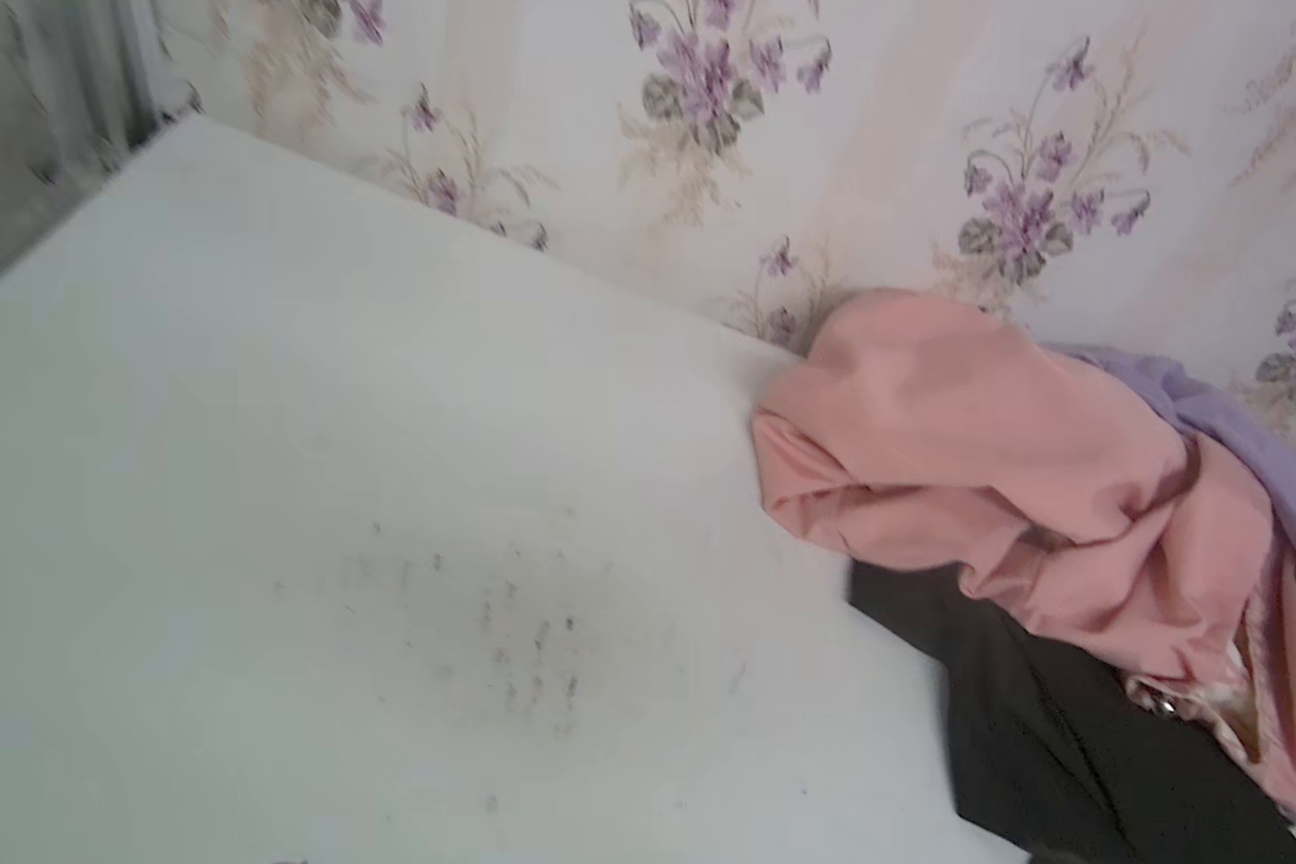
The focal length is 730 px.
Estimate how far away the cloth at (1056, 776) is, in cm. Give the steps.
Physical size ≈ 9.2 cm
Edge pixels: (1015, 846), (1117, 673)
Apparent size = √((1117 - 1015)² + (846 - 673)²) = 201 px
Distance = focal length · physical size / apparent size = 730 · 9.2 / 201 = 33.4 cm
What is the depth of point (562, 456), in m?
0.376
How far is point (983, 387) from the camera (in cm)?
36.9
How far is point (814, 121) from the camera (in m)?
0.425
